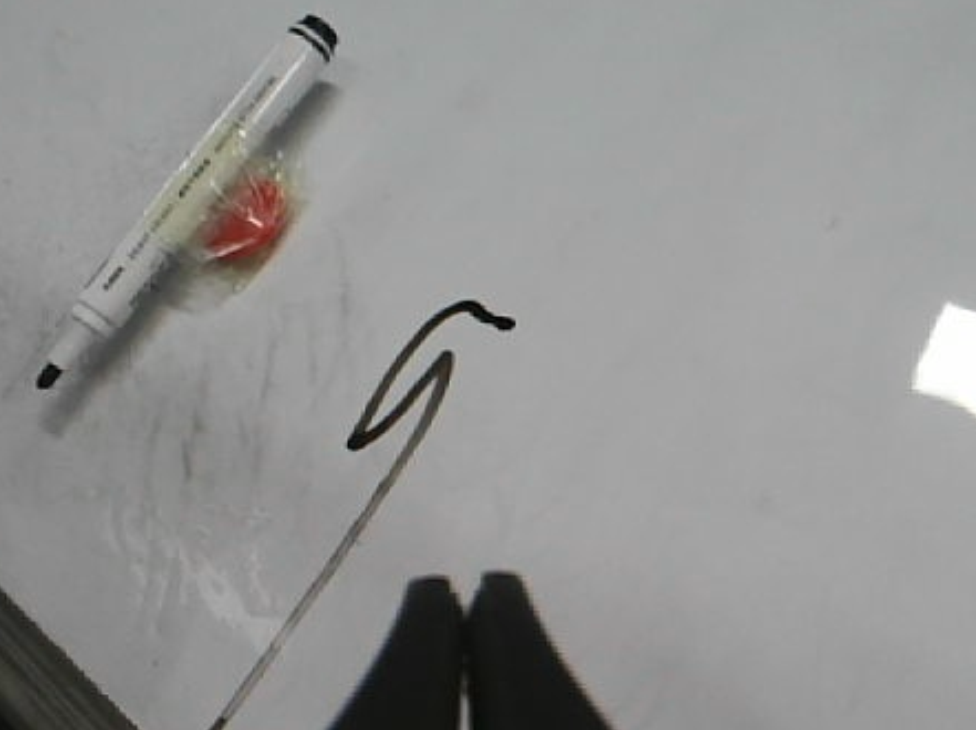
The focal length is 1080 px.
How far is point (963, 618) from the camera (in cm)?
23.0
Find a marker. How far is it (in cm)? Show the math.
Position in the image: (282, 80)
Opposite edges: (41, 388), (326, 24)
Size in the image = √((326 − 41)² + (388 − 24)²) = 462 px
Actual size ≈ 14.6 cm
Depth = focal length × actual size ÷ size in the image = 1080 × 14.6 ÷ 462 = 34.1 cm
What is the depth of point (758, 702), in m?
0.236
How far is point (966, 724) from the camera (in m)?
0.222
